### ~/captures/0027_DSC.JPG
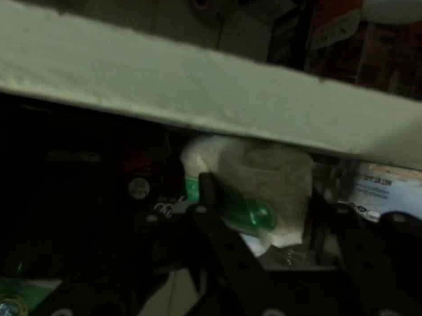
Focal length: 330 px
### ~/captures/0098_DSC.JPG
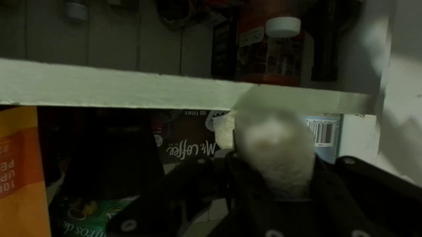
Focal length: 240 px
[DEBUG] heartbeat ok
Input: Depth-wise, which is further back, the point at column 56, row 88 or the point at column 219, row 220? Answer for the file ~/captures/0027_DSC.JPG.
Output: point at column 219, row 220
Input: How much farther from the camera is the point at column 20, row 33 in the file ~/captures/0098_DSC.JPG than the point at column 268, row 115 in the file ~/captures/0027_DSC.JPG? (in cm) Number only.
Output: 25.1
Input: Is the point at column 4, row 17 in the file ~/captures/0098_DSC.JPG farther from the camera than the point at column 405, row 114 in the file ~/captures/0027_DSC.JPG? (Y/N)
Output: Y
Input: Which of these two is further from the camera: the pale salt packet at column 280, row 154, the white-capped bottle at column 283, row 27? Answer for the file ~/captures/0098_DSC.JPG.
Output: white-capped bottle
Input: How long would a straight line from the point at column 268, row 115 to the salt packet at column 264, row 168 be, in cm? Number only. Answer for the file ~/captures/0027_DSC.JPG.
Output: 3.8
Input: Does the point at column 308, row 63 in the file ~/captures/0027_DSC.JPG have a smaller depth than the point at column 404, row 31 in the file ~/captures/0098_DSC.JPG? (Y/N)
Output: N
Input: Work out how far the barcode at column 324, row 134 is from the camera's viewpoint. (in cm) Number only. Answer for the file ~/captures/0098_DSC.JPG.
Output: 29.0
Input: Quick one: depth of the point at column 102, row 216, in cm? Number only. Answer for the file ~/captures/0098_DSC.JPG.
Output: 20.8
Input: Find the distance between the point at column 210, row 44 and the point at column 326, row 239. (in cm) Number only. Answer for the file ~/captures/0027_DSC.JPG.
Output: 32.8
